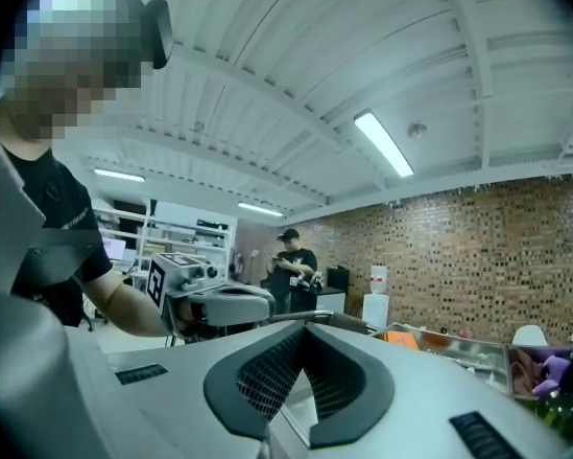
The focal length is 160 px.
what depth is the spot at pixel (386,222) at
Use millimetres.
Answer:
3169mm
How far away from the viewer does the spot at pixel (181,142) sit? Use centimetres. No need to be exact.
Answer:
297cm
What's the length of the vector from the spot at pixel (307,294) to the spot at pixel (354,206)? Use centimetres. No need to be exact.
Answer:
315cm
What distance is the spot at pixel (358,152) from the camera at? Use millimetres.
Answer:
2746mm
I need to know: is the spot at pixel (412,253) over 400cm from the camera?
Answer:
no
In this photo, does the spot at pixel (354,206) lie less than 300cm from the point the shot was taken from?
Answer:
no
